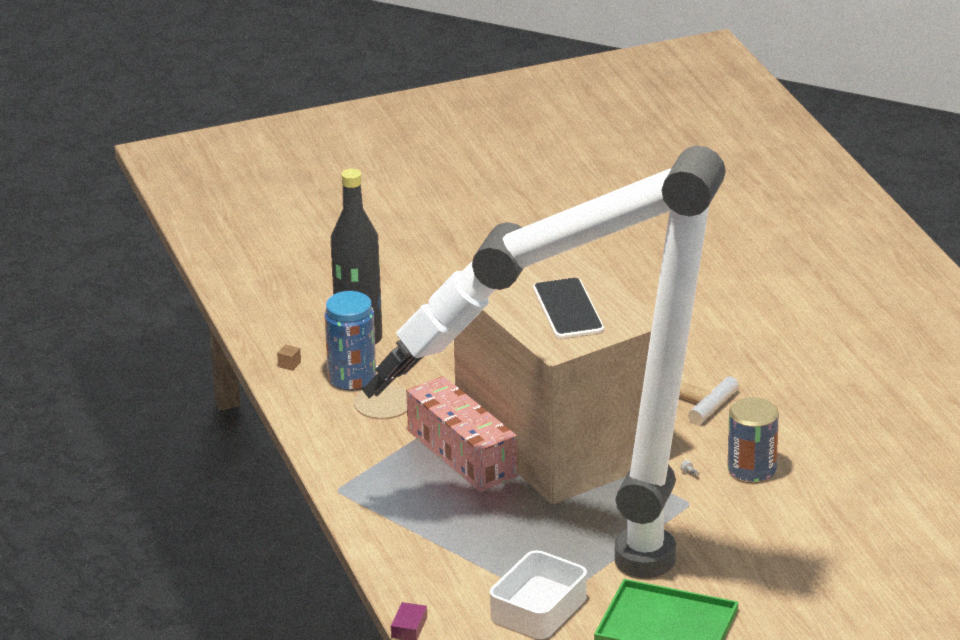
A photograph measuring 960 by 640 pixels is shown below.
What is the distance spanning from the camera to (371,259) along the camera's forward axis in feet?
16.178

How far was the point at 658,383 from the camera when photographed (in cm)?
431.1

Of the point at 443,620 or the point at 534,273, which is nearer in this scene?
the point at 443,620

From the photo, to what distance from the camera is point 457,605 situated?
174.61 inches

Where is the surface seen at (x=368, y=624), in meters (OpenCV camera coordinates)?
(-0.198, 0.540, 5.555)

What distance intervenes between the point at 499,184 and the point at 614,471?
913 millimetres

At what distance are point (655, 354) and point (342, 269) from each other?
800 millimetres

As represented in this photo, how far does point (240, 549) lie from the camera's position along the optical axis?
575.2 centimetres

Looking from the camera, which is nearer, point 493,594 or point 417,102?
point 493,594

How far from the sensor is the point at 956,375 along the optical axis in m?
4.907

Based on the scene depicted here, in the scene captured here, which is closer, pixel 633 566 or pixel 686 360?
pixel 633 566

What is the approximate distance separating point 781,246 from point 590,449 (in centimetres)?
77.7

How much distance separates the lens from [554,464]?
4.600m

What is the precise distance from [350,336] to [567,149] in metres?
0.849

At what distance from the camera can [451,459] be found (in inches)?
185.50

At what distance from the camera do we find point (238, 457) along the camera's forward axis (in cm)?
600.2

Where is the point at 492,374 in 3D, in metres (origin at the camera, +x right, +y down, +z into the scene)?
(0.019, 0.081, 4.677)
